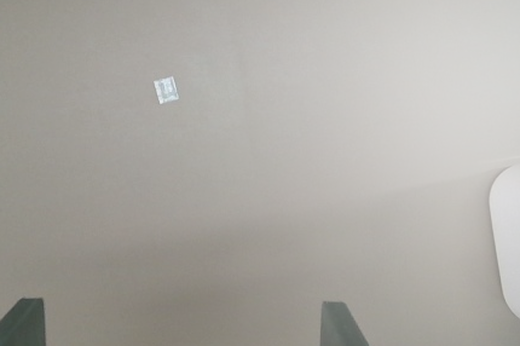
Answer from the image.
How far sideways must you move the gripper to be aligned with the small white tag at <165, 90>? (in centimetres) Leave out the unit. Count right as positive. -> -5
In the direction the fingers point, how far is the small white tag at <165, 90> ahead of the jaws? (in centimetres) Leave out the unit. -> 41
